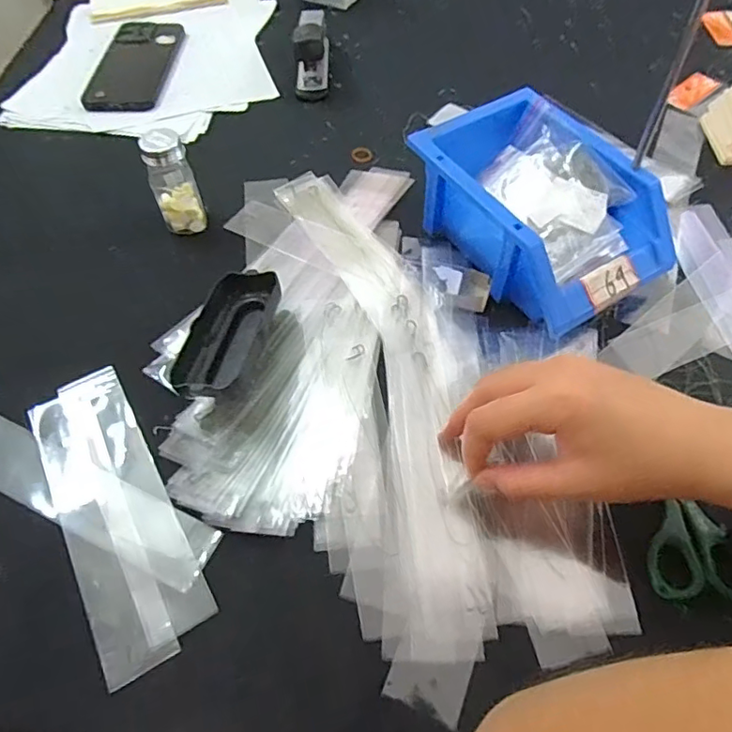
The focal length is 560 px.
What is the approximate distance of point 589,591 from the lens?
1.042 ft

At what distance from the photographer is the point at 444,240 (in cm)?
45.3

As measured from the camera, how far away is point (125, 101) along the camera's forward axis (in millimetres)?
565

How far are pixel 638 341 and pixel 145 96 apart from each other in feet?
1.732

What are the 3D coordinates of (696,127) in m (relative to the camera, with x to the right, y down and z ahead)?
(0.329, -0.238, 0.552)

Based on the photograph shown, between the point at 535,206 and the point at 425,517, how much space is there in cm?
24.9

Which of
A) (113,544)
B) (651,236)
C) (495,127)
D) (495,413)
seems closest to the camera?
(495,413)

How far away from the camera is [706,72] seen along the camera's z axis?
612mm

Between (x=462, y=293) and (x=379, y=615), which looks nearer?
(x=379, y=615)

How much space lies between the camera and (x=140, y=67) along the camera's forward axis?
59.3 centimetres

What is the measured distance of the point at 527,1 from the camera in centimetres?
71.4

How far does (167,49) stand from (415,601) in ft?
2.037

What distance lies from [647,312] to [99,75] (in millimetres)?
580

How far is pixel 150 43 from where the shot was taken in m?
0.613

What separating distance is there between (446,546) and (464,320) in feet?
0.542

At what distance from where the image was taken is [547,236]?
41.7 cm

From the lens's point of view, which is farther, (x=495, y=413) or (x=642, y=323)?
(x=642, y=323)

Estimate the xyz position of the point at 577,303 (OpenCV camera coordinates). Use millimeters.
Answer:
(147, -43, 385)

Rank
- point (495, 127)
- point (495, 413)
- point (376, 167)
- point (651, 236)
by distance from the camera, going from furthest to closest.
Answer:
point (376, 167) → point (495, 127) → point (651, 236) → point (495, 413)

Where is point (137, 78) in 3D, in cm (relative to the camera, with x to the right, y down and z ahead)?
(-24.0, -30.3, 58.4)

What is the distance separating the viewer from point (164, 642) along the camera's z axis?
0.303 metres

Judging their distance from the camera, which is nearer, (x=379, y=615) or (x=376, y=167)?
(x=379, y=615)

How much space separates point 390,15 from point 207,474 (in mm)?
630
